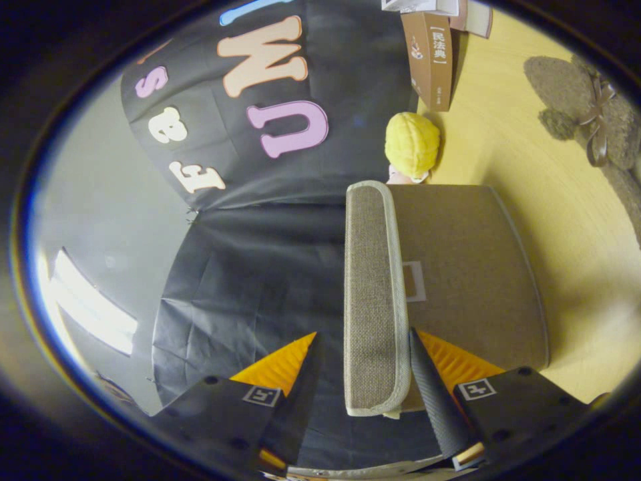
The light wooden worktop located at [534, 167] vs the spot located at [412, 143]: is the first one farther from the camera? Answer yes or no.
no
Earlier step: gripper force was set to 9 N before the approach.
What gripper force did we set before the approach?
The gripper force was set to 9 N.
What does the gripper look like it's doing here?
gripping a fabric box's lid or edge
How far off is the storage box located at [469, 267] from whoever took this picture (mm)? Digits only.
157
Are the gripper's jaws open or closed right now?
open
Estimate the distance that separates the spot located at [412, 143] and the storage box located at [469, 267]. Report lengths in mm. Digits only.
320
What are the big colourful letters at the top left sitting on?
The letters are on the black sheet.
